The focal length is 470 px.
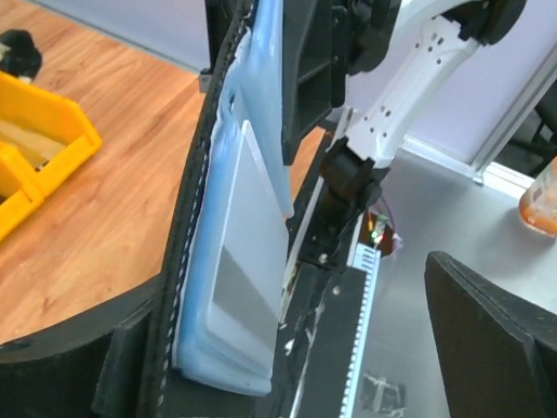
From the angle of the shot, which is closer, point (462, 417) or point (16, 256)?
point (462, 417)

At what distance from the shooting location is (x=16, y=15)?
2.820 feet

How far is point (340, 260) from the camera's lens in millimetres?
677

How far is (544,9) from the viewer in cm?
69.6

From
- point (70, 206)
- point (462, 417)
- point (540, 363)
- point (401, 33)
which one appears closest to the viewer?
point (540, 363)

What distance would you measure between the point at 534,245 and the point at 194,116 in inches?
25.75

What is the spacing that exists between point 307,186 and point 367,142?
19.2 centimetres

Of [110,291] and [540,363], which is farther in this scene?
[110,291]

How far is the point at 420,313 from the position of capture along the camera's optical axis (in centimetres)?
65.3

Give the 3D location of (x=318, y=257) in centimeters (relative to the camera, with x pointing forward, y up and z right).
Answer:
(66.4, -6.8, 5.8)

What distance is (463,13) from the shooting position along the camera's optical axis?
490 mm

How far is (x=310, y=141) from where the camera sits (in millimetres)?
845

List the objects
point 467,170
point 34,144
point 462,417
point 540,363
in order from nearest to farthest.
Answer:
1. point 540,363
2. point 462,417
3. point 34,144
4. point 467,170

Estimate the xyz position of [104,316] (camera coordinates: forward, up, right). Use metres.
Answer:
(0.090, -0.020, -0.032)

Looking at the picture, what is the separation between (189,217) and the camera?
9.6 cm

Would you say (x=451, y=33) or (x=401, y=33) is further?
(x=451, y=33)

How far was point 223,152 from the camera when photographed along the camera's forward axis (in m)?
0.102

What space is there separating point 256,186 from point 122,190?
0.583 meters

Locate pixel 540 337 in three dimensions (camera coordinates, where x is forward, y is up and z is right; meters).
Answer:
(0.073, -0.021, 0.043)

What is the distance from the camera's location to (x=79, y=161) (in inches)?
25.21

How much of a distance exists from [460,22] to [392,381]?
17.11 inches

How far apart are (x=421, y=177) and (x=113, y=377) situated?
2.783 feet

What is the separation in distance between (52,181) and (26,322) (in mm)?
175
